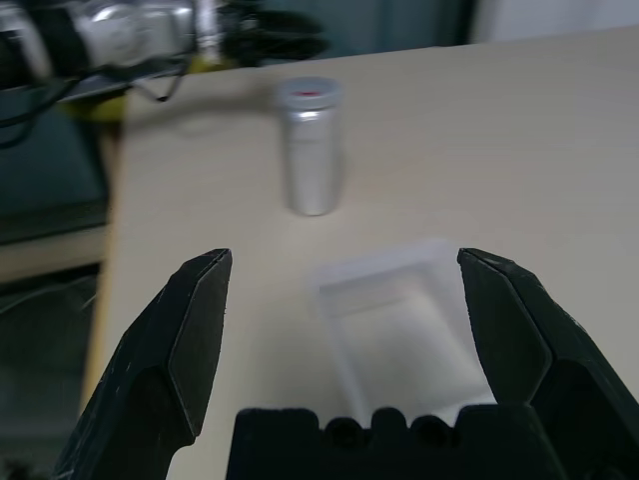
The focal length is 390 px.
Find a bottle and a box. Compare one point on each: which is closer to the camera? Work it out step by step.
Bottle: at (311, 145), depth ≈ 33.2 cm
Box: at (399, 320), depth ≈ 26.5 cm
Comparison: 26.5 < 33.2
Closer: box
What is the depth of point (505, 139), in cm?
48.4
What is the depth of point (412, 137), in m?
0.498
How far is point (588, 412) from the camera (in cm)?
7.1
